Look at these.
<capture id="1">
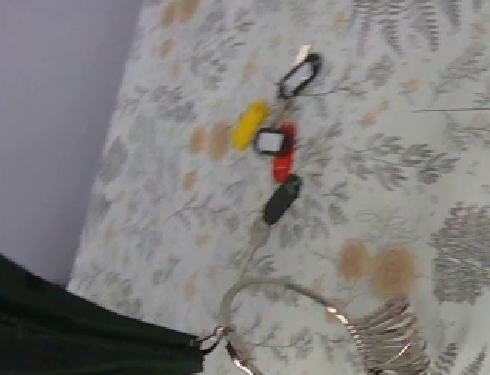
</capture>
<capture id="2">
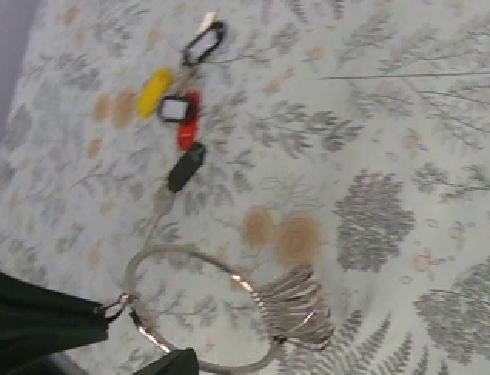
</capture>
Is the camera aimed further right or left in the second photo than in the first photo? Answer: right
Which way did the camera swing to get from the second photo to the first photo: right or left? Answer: left
